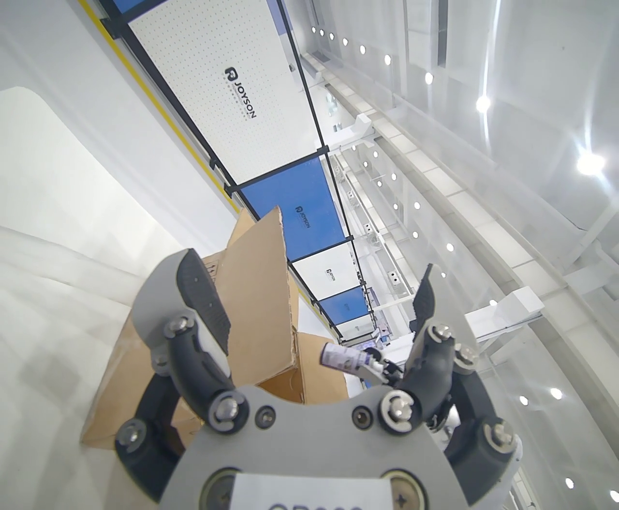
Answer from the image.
The spot at pixel (532, 326) sits 580 cm from the camera.
Measured from the camera, the box @ (260, 308) is 23 cm away.
The distance from the box @ (260, 308) to the spot at pixel (532, 326) is 827 cm.
